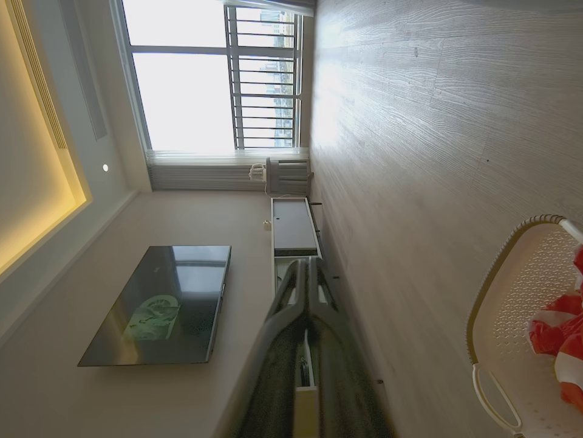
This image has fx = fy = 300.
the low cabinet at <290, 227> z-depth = 2.36 m
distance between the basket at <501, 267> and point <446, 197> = 0.42 m
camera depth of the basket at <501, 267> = 0.44 m
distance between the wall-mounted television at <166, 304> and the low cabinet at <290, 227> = 1.04 m
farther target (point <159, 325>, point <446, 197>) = Point <159, 325>
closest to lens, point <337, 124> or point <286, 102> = Point <337, 124>
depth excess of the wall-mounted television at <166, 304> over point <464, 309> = 1.35 m
